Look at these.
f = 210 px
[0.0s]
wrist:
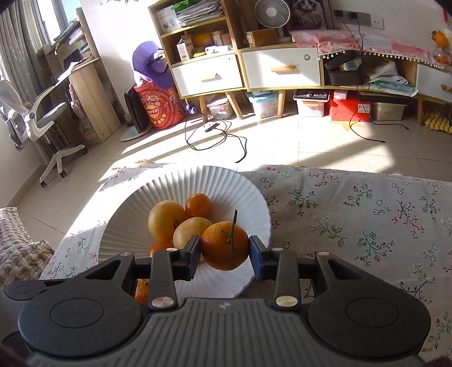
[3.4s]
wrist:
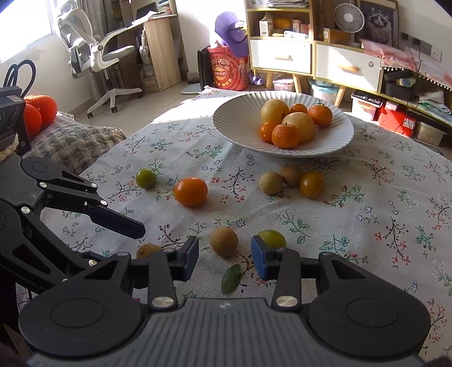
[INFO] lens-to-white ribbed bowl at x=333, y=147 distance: 22 cm.
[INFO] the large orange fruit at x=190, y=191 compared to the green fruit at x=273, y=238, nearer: The green fruit.
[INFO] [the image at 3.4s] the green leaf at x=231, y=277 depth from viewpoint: 17 cm.
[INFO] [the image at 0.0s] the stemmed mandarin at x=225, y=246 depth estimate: 13 cm.
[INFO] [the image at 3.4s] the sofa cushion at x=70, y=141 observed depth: 33 cm.
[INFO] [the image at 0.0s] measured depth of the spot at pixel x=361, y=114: 84 cm.
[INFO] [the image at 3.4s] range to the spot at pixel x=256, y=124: 32 cm.
